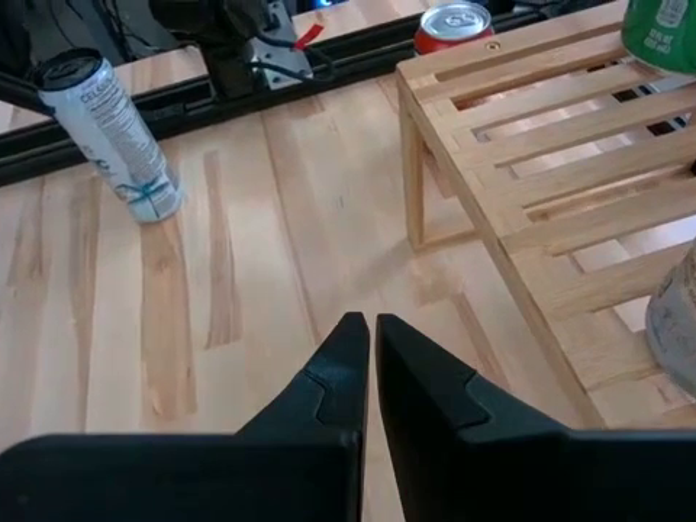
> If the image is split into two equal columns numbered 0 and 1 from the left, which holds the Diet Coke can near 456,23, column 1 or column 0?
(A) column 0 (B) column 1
(B) column 1
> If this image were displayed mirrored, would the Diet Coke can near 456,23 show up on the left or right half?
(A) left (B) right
(A) left
